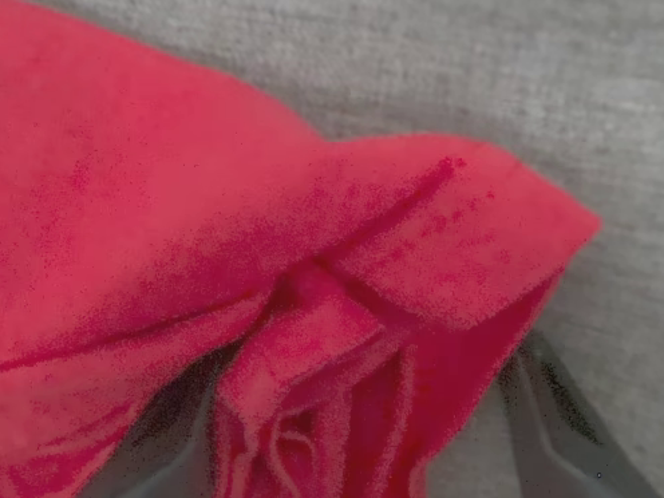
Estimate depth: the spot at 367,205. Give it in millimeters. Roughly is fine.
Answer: Roughly 86 mm.
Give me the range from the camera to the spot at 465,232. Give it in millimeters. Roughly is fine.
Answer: Its depth is about 85 mm.
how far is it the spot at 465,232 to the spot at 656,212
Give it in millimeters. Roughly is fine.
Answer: The distance is about 25 mm.
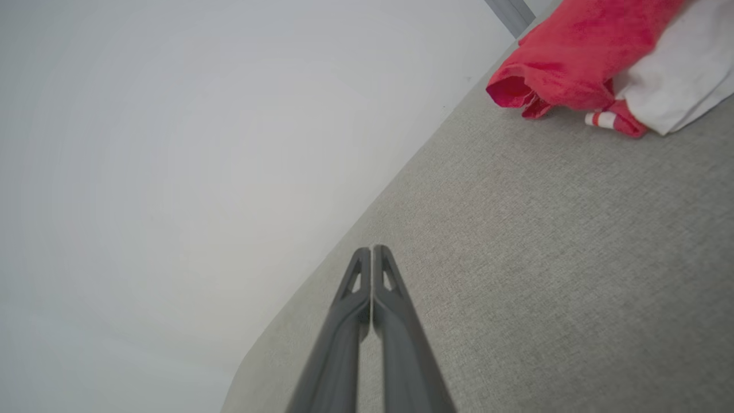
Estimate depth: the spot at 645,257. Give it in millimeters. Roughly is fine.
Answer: Roughly 135 mm.
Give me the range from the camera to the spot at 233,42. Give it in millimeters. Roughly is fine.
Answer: Its depth is about 495 mm.
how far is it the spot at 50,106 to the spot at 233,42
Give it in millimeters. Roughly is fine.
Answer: The distance is about 365 mm.
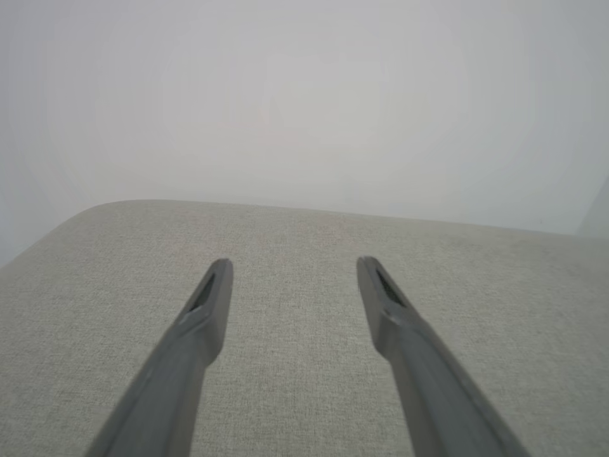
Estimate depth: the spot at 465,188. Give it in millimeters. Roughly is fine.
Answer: Roughly 679 mm.
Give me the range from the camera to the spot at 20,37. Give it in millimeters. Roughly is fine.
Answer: Its depth is about 508 mm.
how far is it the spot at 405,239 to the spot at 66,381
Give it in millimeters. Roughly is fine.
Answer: The distance is about 379 mm.
